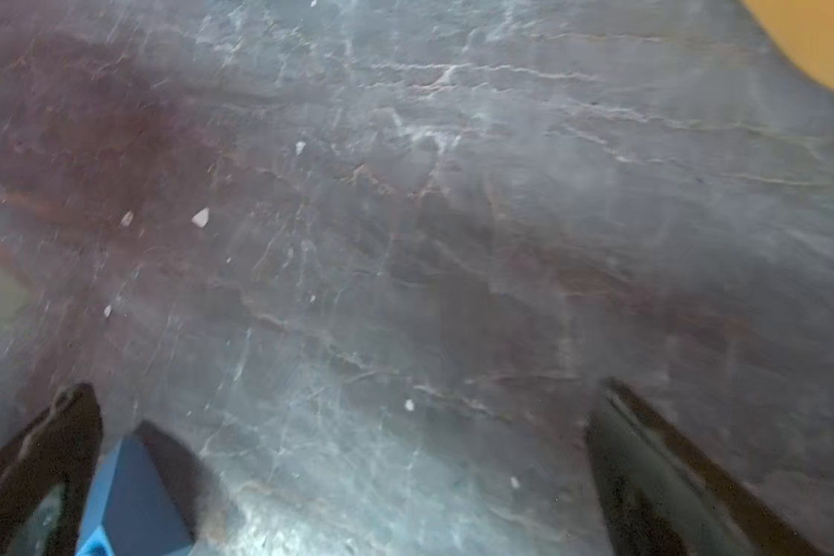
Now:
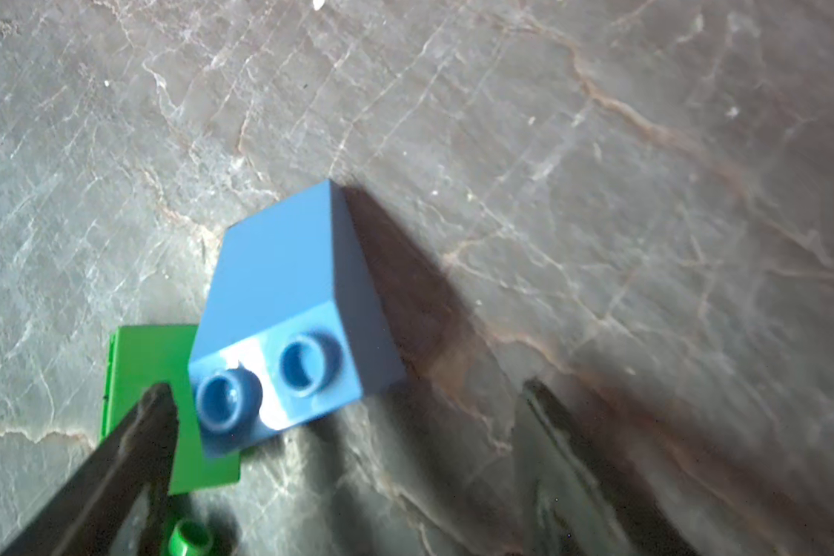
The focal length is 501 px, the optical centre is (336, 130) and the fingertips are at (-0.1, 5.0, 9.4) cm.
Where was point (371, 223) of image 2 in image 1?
[158, 448]
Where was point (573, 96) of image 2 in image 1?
[244, 319]
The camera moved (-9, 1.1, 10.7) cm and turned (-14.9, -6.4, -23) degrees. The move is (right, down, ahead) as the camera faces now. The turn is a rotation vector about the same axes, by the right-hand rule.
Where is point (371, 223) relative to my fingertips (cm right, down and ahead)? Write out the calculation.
Match in image 1: (158, 448)
Lens distortion: small
Without the rotation = (158, 448) rotated by (14.9, 6.4, 23) degrees = (161, 214)
Disparity in x = 161 - 371 = -210 px
Pixels from centre = 161 - 336 = -175 px
Depth = (focal length * move right - pixels from centre * move ahead) / disparity = (501 * (-9) - (-175) * 10.7) / (-210) = (-4509 - (-1872.5)) / (-210) = -2636.5 / (-210) = 12.6 cm
Right of the camera = (x - centre x) * depth / focal length = (371 - 336) * 12.6 / 501 = 0.9 cm
Down from the camera = (y - centre y) * depth / focal length = (223 - 130) * 12.6 / 501 = 2.3 cm
Offset = (right, down, depth) - fingertips = (0.9, 2.3, 12.6) - (-0.1, 5.0, 9.4) = (1.0, -2.7, 3.2) cm
If I closed now, would that point be between the fingertips? no
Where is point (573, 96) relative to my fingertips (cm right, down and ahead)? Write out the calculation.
Match in image 1: (244, 319)
Lens distortion: small
Without the rotation = (244, 319) rotated by (14.9, 6.4, 23) degrees = (266, 146)
Disparity in x = 266 - 573 = -307 px
Pixels from centre = 266 - 336 = -70 px
Depth = (focal length * move right - pixels from centre * move ahead) / disparity = (501 * (-9) - (-70) * 10.7) / (-307) = (-4509 - (-749)) / (-307) = -3760 / (-307) = 12.2 cm
Right of the camera = (x - centre x) * depth / focal length = (573 - 336) * 12.2 / 501 = 5.8 cm
Down from the camera = (y - centre y) * depth / focal length = (96 - 130) * 12.2 / 501 = -0.8 cm
Offset = (right, down, depth) - fingertips = (5.8, -0.8, 12.2) - (-0.1, 5.0, 9.4) = (5.9, -5.8, 2.8) cm
If I closed now, would that point be between the fingertips? no
